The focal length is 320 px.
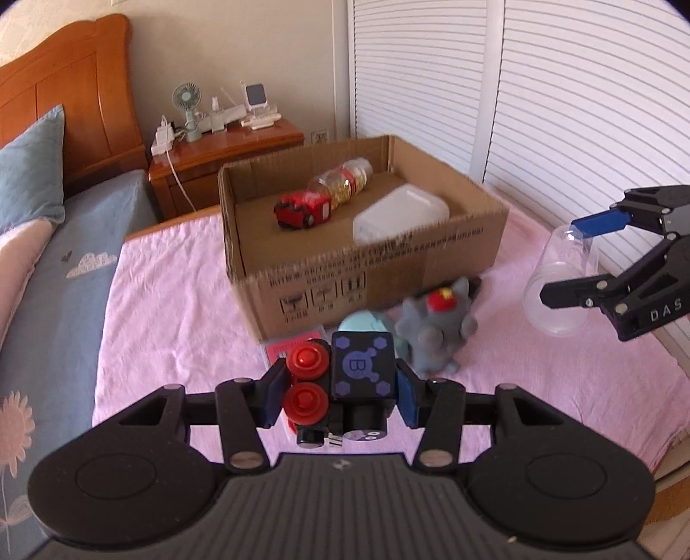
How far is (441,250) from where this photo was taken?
264mm

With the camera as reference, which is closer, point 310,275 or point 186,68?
point 310,275

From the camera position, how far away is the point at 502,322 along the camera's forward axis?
272 millimetres

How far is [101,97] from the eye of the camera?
660 mm

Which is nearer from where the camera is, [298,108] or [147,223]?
[147,223]

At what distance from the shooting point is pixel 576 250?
17.6cm

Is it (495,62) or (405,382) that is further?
(495,62)

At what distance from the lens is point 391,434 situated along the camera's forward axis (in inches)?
8.12

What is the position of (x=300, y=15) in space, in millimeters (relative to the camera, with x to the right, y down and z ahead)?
(-160, -1061, 900)

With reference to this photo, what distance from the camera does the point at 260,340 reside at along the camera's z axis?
0.252m

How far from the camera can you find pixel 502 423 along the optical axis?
74 mm

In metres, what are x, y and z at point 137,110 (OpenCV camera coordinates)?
(-0.741, -0.650, 0.856)

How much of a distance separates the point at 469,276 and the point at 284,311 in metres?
0.187

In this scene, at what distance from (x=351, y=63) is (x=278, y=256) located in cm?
116.5

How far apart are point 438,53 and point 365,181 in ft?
1.980

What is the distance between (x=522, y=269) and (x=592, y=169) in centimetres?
32.0

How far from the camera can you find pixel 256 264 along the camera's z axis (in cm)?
31.4

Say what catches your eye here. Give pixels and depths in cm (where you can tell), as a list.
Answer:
- pink bedcover (173, 310): 29.6 cm
- pale blue case (367, 323)
